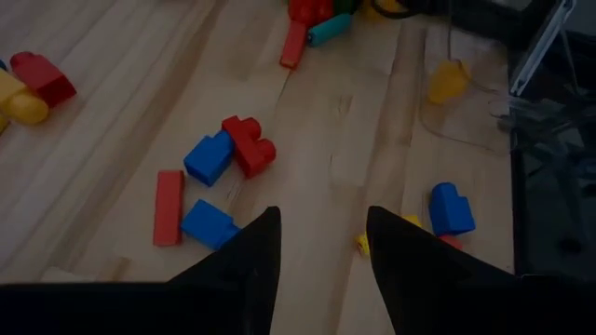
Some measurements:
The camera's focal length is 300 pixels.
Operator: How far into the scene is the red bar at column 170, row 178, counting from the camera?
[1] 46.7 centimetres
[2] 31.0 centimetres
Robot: 2
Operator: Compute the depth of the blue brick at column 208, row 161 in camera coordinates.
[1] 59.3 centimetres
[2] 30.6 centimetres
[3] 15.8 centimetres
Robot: 2
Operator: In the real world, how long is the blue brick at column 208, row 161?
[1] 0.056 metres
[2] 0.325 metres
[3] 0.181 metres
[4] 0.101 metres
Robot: 1
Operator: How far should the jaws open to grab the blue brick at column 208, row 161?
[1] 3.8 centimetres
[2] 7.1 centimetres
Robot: 1
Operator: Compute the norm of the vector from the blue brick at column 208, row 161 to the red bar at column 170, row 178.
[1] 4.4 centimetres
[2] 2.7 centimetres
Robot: 1
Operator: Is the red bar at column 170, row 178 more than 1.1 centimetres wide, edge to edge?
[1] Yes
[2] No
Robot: 1
